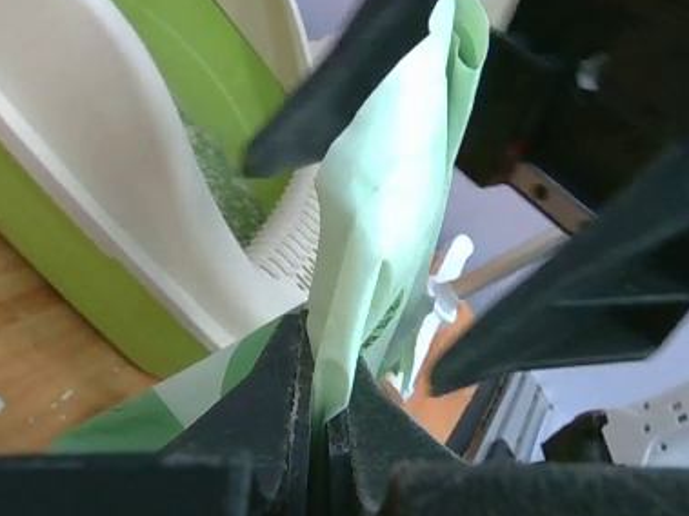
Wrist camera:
Looking at this photo, is point (19, 320) farther from the camera than point (393, 444)? (Y/N)
=> Y
Point (37, 106) vs point (497, 195), which is nearer the lens?
=> point (37, 106)
Which has the larger distance to the camera, point (248, 415) or point (175, 186)?
=> point (175, 186)
How far does point (420, 513) lie from the point of view of this shot, in centimetres?
=> approx. 3.4cm
Checking: how far is point (497, 195) from point (175, 186), in centimetres?
=> approx. 63.9cm
What distance separates point (19, 320) from point (37, 106), in centimetres?
=> approx. 11.9cm
